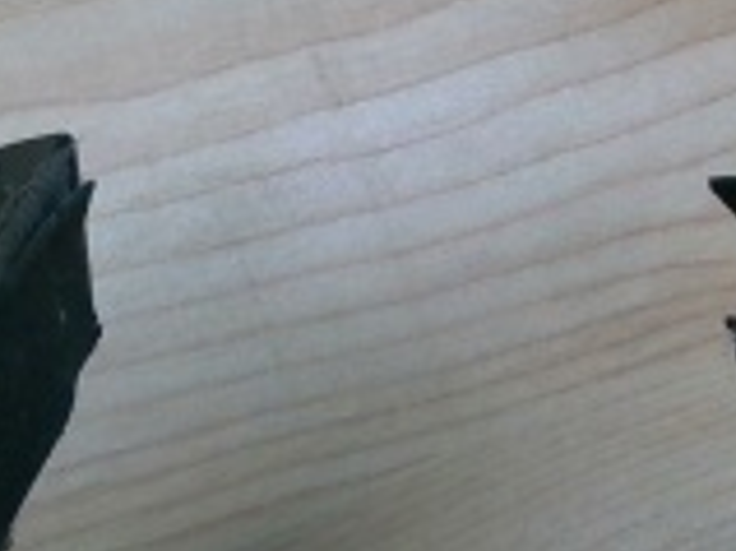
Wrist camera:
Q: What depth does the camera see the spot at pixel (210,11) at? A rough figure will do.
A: approximately 6in
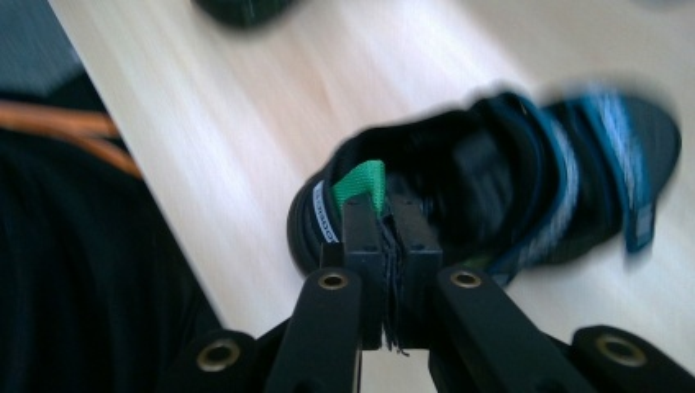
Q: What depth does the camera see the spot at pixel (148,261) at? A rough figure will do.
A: approximately 10in
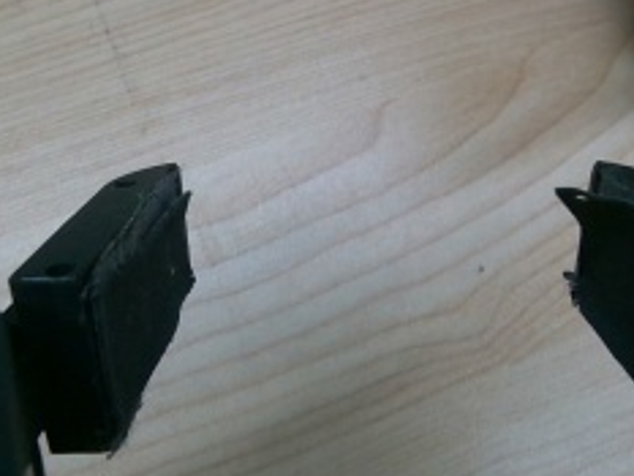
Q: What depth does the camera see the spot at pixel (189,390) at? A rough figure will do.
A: approximately 6in
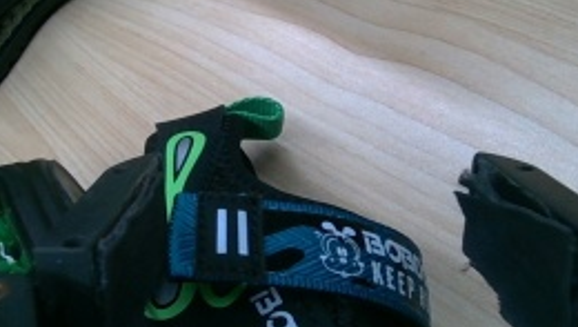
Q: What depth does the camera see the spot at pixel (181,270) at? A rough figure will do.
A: approximately 3in
